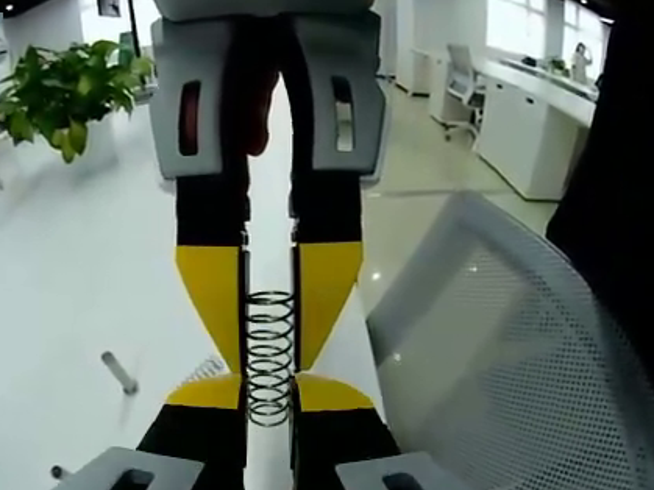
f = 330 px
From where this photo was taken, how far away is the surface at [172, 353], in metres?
Estimated at 0.288 m.
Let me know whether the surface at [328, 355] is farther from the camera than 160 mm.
yes
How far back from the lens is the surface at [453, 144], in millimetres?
About 2835 mm from the camera.
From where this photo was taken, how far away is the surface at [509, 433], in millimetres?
216 mm or so.
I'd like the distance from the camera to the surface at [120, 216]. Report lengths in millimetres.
About 471 mm from the camera.
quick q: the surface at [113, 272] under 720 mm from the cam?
yes
